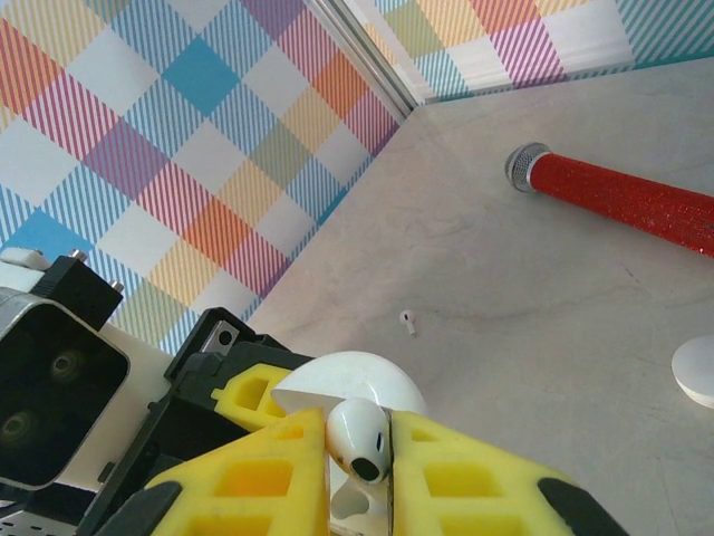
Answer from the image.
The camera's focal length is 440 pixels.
A straight line from the white earbud @ 359,436 to pixel 598,72 would be 0.622 m long.
For pixel 309,405 versus pixel 370,428, closer to the camera is pixel 370,428.
The camera sees the white earbud @ 359,436 at a depth of 0.079 m.
In this image, the depth of pixel 267,307 is roughly 0.723 m.
Of pixel 695,484 and pixel 598,72, the one farther from the camera is pixel 598,72.
